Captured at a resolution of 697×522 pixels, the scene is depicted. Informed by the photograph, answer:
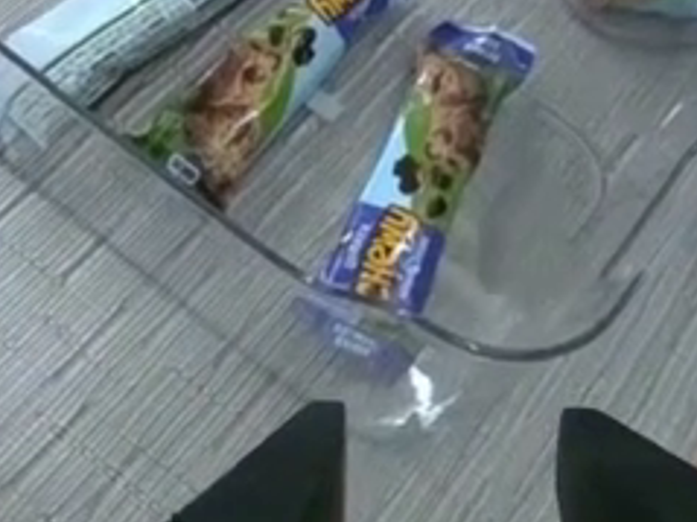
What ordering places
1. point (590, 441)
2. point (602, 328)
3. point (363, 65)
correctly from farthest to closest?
1. point (363, 65)
2. point (602, 328)
3. point (590, 441)

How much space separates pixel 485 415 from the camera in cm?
29.8

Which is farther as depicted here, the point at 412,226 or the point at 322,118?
the point at 322,118

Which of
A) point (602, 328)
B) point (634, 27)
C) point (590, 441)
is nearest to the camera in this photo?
point (590, 441)

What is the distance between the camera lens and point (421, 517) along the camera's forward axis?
279 mm

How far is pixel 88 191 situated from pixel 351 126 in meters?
0.092

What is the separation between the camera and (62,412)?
10.83 inches

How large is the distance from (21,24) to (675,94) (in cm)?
24.6

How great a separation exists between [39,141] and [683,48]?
254 mm

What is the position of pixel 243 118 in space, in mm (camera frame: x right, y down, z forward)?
(-33, -46, 307)

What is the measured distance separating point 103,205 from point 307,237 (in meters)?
0.066

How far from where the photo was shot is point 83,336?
28.6 cm

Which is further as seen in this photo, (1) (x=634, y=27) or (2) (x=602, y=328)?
(1) (x=634, y=27)

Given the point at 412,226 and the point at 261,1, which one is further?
the point at 261,1

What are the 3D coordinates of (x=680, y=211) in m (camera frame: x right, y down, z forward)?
(0.124, -0.018, 0.348)

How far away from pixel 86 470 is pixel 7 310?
5.5cm

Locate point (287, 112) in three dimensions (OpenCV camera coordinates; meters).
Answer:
(-0.020, -0.049, 0.317)

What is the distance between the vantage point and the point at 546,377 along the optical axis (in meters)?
0.307

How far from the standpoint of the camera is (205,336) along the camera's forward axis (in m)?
0.293

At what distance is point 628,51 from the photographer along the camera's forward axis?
0.379 m

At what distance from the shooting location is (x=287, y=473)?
0.085 meters

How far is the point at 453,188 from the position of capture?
31.1cm
